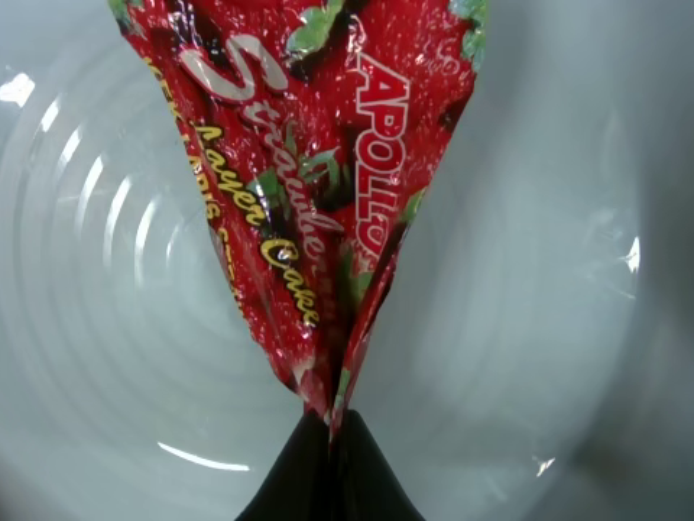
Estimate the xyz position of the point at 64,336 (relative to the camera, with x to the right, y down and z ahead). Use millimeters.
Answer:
(-61, 16, 99)

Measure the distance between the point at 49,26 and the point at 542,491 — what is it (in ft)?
0.43

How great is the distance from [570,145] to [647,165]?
0.01m

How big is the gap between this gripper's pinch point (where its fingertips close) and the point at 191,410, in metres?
0.03

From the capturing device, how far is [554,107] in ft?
0.27

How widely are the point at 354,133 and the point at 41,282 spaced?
75mm

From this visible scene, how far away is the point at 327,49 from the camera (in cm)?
6.9

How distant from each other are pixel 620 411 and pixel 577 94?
58 millimetres

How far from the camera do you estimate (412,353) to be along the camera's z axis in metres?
0.09

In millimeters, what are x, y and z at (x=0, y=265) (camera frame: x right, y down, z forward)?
(-74, 1, 97)

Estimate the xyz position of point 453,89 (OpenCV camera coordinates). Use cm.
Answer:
(1.6, -2.6, 7.2)

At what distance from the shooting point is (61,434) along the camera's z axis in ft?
0.34

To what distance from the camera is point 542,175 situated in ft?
0.28

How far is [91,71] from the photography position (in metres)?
0.09

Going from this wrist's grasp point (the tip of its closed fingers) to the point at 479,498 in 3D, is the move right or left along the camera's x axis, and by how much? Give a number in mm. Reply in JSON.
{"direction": "right", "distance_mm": 31}

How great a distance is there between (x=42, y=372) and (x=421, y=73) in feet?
0.32

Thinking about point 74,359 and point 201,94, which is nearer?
point 201,94

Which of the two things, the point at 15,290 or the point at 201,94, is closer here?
the point at 201,94

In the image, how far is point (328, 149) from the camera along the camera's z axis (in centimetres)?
7.3

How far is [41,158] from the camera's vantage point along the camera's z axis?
0.09m

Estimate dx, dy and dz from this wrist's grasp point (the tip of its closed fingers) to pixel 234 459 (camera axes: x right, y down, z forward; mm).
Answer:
(-21, 8, 6)

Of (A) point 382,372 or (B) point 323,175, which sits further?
(A) point 382,372

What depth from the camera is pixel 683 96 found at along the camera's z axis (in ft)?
0.24

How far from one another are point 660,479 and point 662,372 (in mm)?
19
